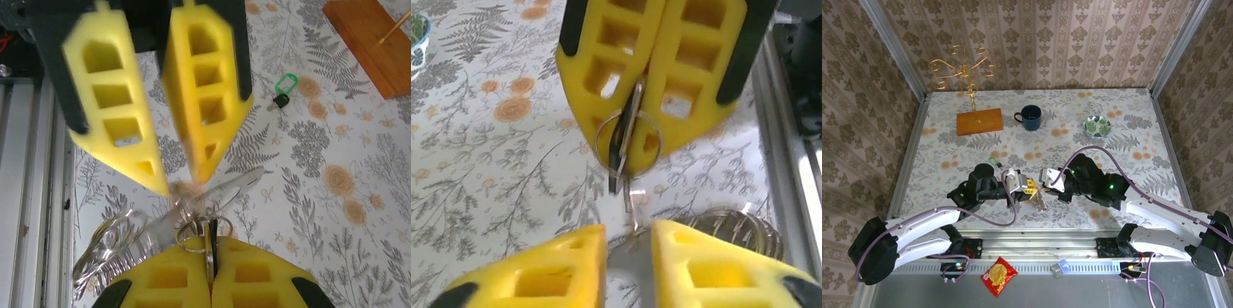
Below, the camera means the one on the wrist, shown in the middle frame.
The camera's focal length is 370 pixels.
1. Quick one: fingertip distance to the dark key @ column 619, row 153? Answer in a sentence.
The gap from the gripper tips to the dark key @ column 619, row 153 is around 2.3 centimetres.
